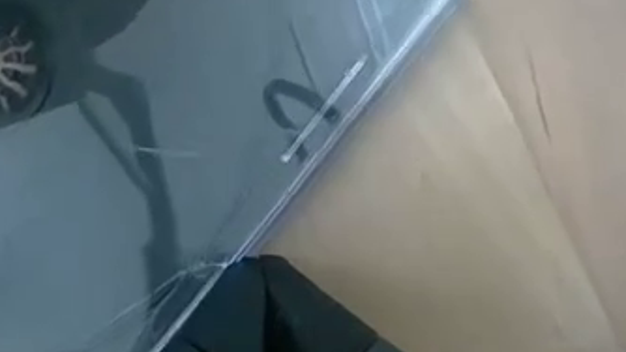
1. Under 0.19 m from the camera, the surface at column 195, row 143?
yes
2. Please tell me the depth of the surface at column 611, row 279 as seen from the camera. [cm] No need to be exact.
9 cm
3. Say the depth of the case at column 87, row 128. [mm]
106 mm
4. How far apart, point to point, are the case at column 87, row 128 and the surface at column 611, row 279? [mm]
86 mm
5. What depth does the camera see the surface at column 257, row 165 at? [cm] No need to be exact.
10 cm
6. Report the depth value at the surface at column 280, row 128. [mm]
99 mm
